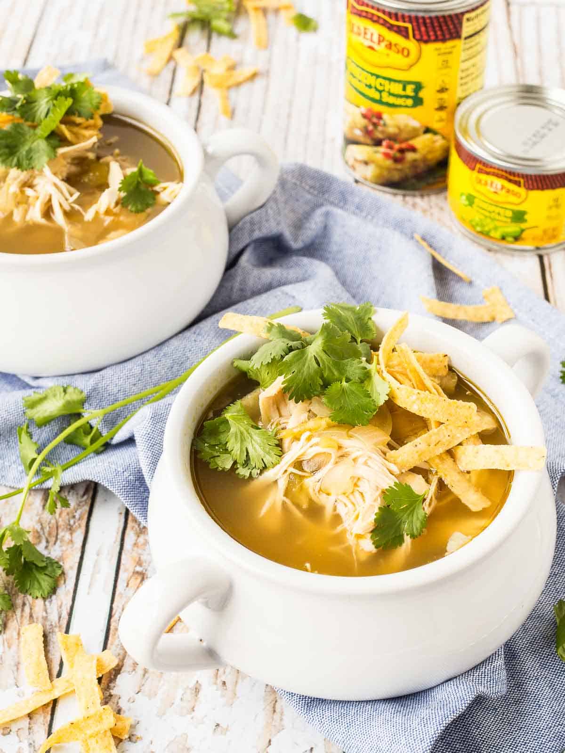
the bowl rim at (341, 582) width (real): 121mm
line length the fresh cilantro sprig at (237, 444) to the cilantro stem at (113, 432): 112mm
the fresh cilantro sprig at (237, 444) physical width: 28mm
